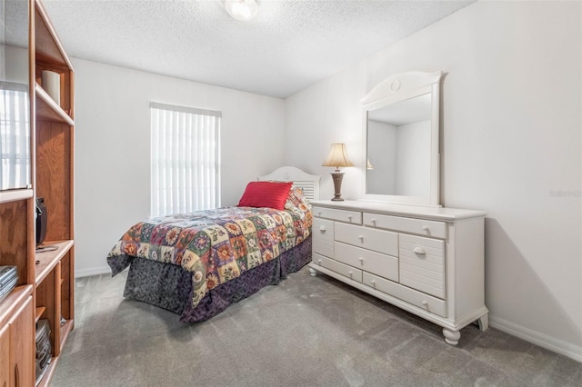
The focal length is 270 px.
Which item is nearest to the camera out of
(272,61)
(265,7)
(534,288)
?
(534,288)

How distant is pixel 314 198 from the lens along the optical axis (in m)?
3.65

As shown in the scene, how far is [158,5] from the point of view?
207cm

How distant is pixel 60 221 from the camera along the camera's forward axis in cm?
181

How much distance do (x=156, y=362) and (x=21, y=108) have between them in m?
1.41

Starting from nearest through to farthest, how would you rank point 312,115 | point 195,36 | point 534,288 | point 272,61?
point 534,288, point 195,36, point 272,61, point 312,115

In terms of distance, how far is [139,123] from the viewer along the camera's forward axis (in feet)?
10.8

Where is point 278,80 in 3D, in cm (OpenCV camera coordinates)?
(-17, -153, 361)

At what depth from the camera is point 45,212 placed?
1.58 m

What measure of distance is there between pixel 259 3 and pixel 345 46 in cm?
103

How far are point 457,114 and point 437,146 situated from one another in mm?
276

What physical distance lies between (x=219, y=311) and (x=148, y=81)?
2886 mm

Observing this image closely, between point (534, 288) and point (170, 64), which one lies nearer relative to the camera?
point (534, 288)

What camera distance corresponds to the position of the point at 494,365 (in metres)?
1.50

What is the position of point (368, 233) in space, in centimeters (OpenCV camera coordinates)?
(64, 34, 222)

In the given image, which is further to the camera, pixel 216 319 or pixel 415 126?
pixel 415 126

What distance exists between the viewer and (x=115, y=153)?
124 inches

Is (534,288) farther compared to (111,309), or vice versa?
(111,309)

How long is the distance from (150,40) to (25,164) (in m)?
2.07

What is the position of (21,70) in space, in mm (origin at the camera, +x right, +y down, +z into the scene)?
(-1019, -466, 1012)

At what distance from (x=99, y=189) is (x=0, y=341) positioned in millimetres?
2650

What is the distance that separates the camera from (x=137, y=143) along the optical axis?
3.27 meters

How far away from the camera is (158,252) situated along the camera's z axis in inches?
85.4
